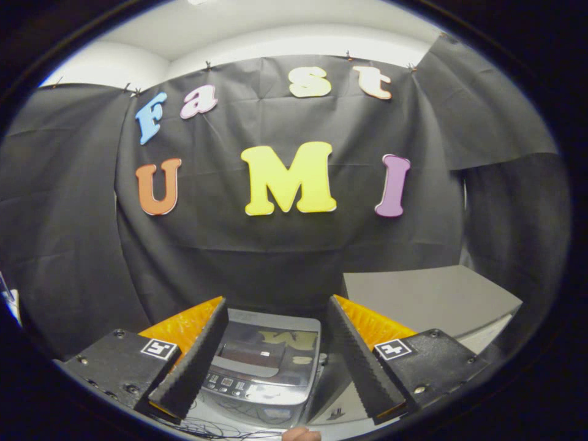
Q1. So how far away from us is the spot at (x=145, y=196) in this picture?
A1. 40.9 centimeters

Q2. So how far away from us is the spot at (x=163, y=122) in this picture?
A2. 38.0 centimeters

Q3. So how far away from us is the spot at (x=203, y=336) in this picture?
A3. 7.8 centimeters

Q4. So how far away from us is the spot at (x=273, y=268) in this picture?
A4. 42.1 centimeters

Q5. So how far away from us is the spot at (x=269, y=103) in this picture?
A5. 35.0 centimeters

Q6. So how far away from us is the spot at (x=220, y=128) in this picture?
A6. 37.4 centimeters

